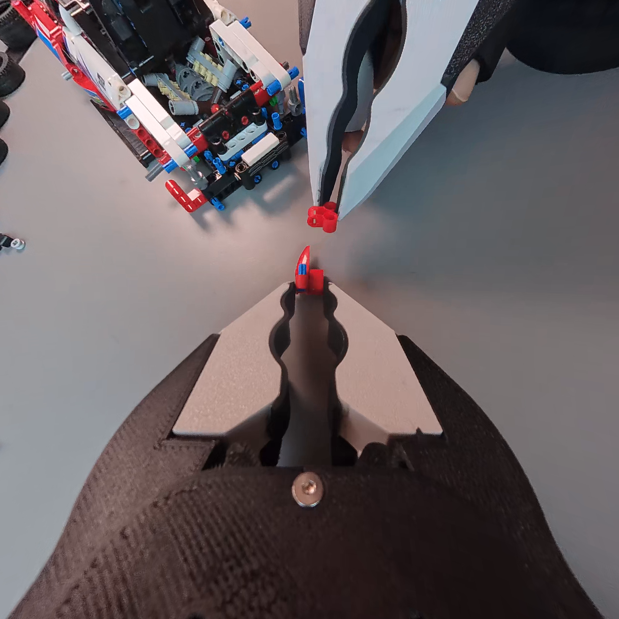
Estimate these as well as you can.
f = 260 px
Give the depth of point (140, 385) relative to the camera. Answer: Its depth is about 157 mm.
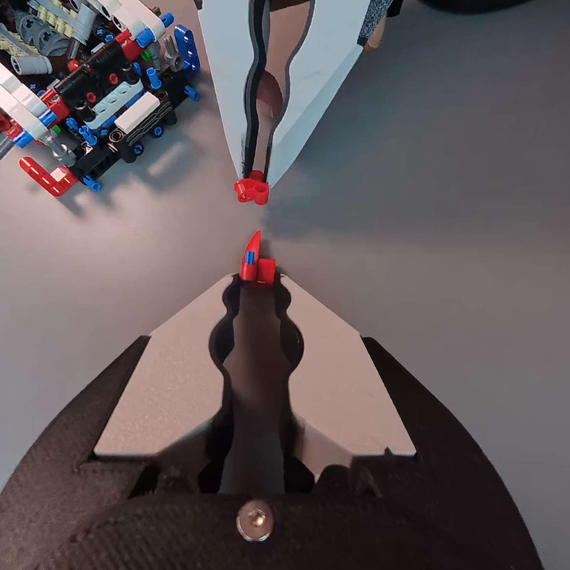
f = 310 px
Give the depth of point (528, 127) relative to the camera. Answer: Its depth is about 189 mm.
